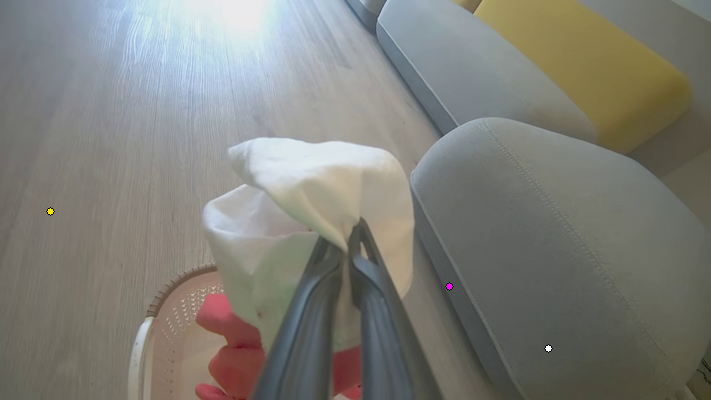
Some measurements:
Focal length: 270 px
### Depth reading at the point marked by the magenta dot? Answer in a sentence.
It's about 60.6 centimeters away.

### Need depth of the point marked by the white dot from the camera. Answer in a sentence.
The depth is 42.2 centimeters.

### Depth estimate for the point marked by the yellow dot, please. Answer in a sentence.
I'd estimate 42.7 centimeters.

